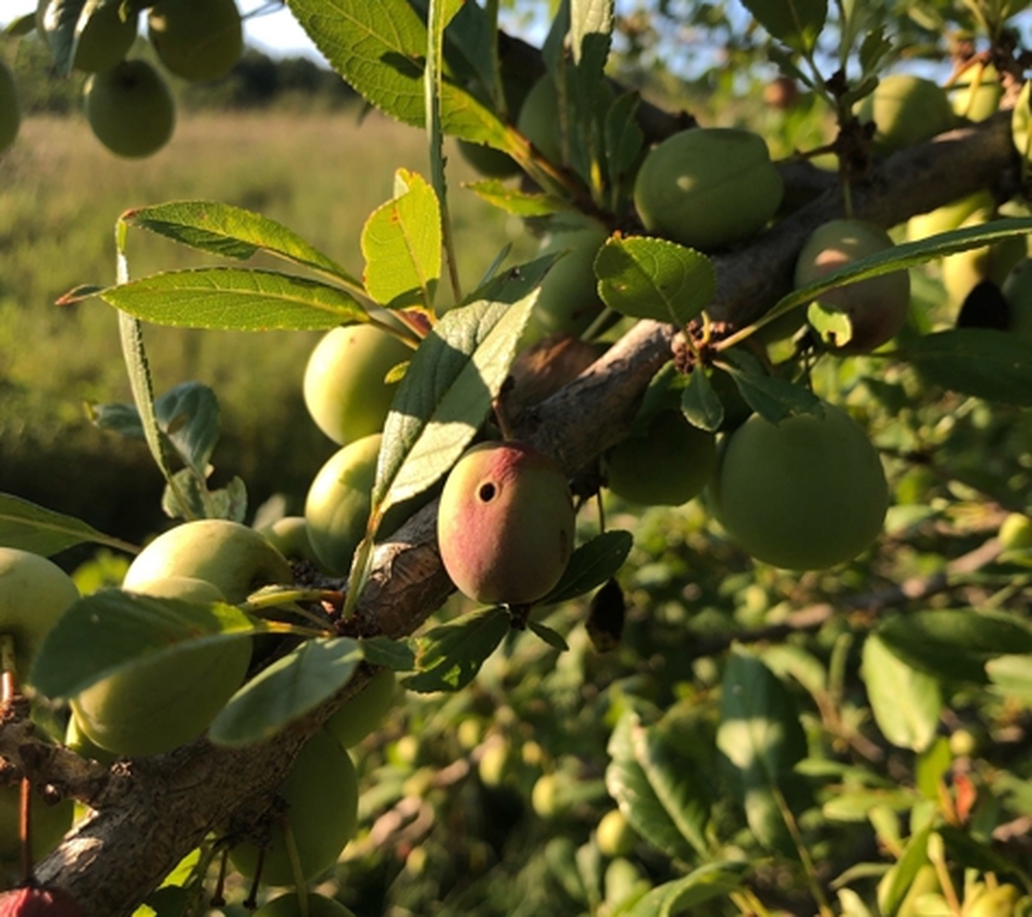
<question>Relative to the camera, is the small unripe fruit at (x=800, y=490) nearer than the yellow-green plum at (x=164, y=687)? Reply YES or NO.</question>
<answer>NO</answer>
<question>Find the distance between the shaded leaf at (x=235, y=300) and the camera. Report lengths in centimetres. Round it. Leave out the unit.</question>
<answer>23</answer>
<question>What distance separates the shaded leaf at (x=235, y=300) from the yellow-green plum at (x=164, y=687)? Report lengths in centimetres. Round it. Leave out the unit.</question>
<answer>6</answer>
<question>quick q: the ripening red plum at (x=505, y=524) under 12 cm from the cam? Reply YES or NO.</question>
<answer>NO</answer>
